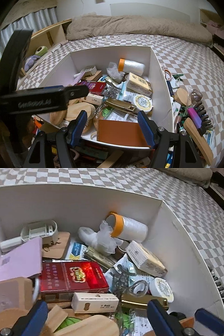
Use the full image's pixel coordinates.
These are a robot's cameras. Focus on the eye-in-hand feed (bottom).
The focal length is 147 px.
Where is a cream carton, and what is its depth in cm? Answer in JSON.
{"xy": [95, 301], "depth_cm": 16.8}
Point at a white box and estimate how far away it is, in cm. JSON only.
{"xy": [73, 203], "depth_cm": 22.5}
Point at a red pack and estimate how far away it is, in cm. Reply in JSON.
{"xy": [73, 278], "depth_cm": 18.8}
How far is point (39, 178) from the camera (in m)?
0.40
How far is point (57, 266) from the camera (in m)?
0.20
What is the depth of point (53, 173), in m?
0.43
